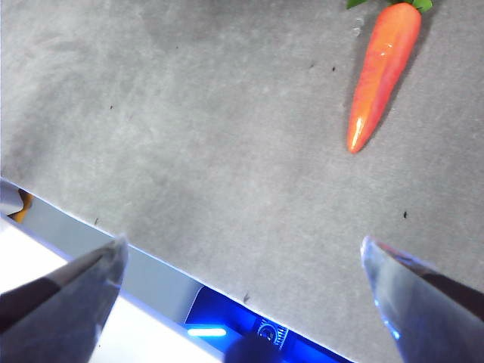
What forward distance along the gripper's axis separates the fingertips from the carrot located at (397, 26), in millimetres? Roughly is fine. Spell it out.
two hundred sixteen millimetres
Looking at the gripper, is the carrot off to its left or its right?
right
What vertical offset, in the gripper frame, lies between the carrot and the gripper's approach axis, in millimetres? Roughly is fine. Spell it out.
ninety millimetres up
